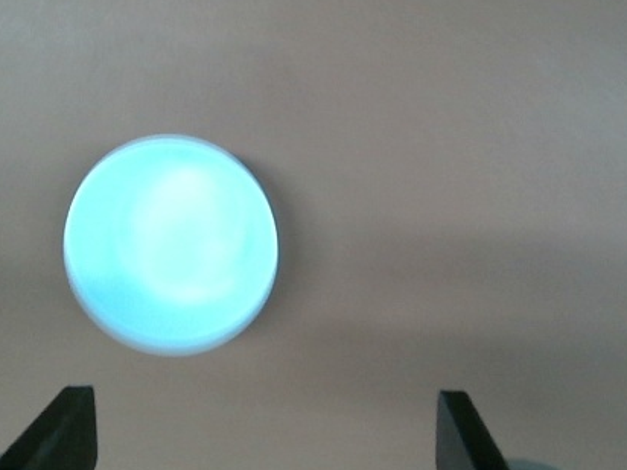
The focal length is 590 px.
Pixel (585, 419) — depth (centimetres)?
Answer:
39.8 cm.
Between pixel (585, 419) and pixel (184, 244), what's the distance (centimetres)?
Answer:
28.6 cm.
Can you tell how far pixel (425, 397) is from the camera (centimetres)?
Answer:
39.4 cm.
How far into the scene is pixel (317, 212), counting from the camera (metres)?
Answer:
0.372 m.
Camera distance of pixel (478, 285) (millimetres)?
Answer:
381 mm.
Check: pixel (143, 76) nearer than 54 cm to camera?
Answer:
Yes.
